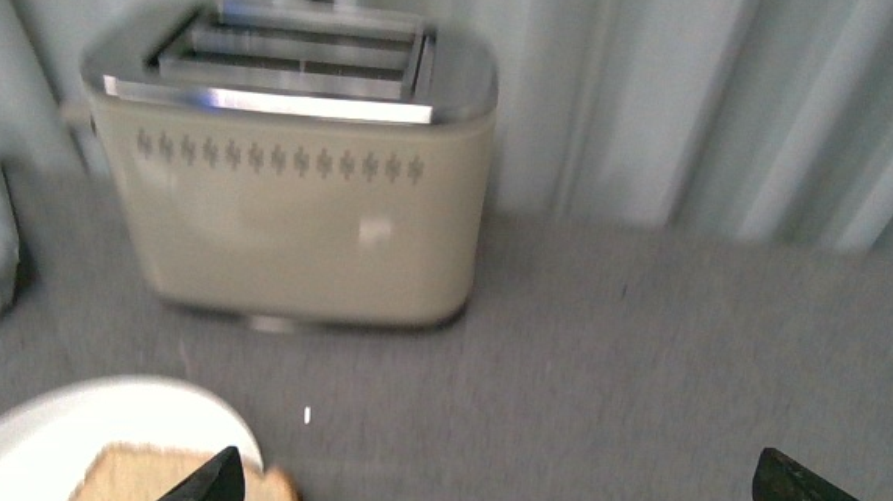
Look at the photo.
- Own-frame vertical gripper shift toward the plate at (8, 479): down
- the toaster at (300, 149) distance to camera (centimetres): 35
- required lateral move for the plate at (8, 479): left
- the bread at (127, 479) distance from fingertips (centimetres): 31
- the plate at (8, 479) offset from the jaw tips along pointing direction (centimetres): 19
